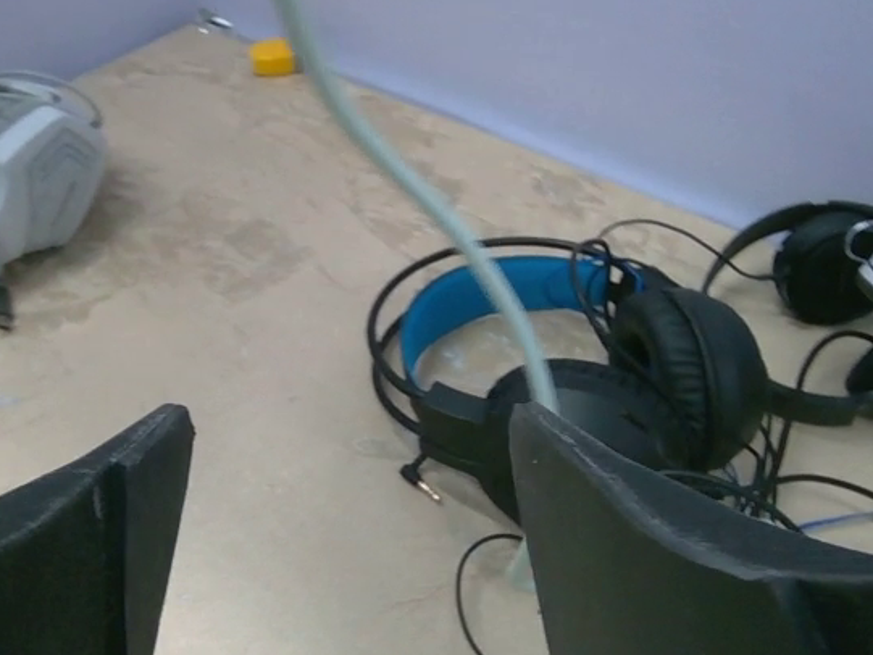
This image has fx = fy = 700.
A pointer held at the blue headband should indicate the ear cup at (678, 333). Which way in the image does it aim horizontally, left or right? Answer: right
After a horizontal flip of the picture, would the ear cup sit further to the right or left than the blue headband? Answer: left
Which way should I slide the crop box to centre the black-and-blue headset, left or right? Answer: right
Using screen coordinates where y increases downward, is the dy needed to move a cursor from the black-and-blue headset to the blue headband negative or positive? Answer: negative
